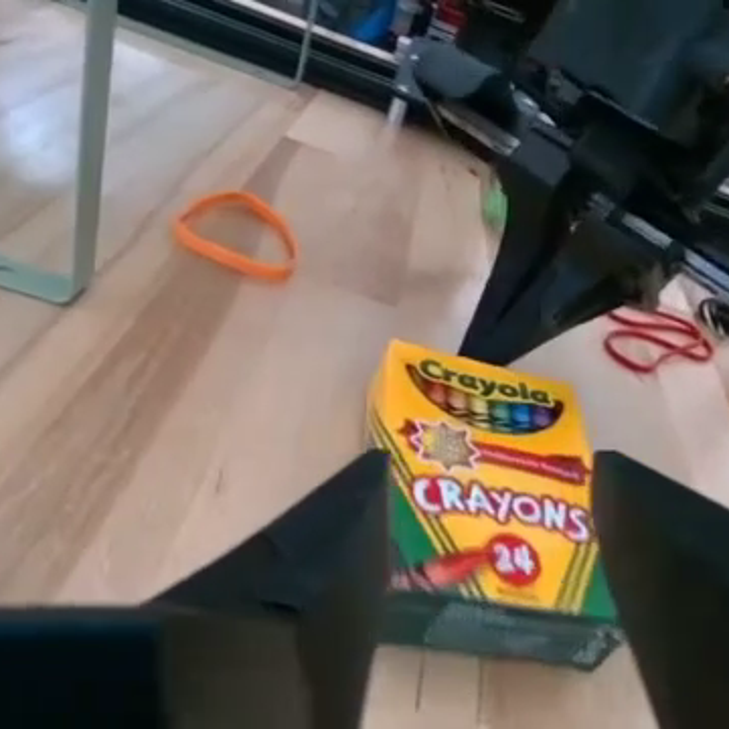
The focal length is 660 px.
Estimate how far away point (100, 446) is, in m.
0.191
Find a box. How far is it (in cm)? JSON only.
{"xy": [501, 594], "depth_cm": 16.1}
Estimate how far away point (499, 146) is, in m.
0.250
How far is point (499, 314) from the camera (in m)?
0.234
